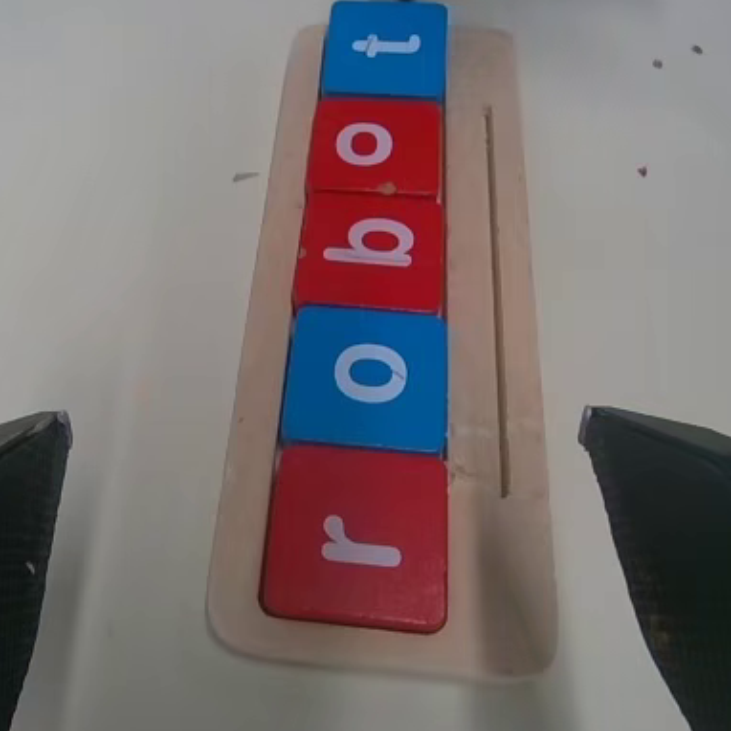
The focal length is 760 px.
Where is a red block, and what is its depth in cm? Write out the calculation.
Location: (354, 553)
Opposite edges: (268, 529), (446, 546)
Apparent span = √((446 - 268)² + (546 - 529)²) = 179 px
Real span ≈ 2.8 cm
Distance from the camera = focal length × real span / apparent span = 760 × 2.8 / 179 = 11.9 cm
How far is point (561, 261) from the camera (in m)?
0.155
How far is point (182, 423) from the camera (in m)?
0.142
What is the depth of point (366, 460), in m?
0.125
